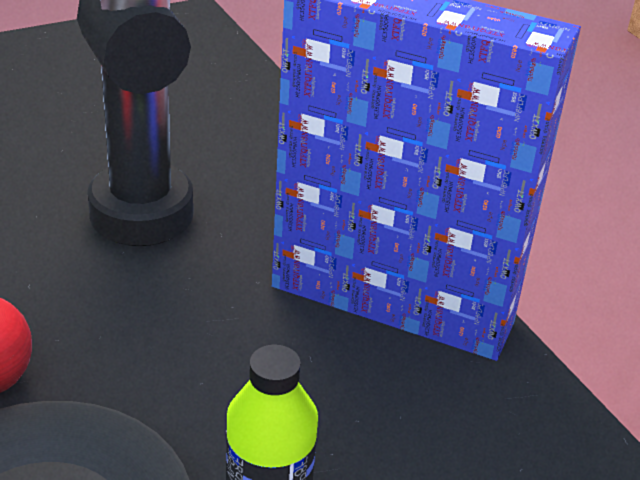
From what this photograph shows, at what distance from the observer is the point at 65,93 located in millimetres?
1176

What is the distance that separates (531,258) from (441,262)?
166.1cm

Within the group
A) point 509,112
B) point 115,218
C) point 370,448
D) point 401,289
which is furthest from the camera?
point 115,218

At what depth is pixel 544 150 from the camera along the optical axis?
30.37 inches

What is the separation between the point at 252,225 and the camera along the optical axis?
1012 millimetres

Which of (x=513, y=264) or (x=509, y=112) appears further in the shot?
(x=513, y=264)

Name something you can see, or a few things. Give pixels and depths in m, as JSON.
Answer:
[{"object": "box", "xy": [416, 159], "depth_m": 0.811}]

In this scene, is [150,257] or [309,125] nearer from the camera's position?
[309,125]

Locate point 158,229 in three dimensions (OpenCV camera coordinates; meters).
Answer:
(-0.142, -0.009, 0.968)

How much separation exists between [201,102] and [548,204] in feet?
5.292

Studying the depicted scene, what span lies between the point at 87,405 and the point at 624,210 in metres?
2.059

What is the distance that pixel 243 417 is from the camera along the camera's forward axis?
66.6 centimetres

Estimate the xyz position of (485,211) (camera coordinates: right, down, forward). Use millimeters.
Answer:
(122, -21, 812)

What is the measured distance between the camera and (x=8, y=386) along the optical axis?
80.9 cm

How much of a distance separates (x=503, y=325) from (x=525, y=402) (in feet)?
0.203

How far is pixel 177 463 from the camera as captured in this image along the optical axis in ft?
2.495

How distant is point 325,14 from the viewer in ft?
2.540

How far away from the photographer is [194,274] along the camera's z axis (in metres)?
0.952
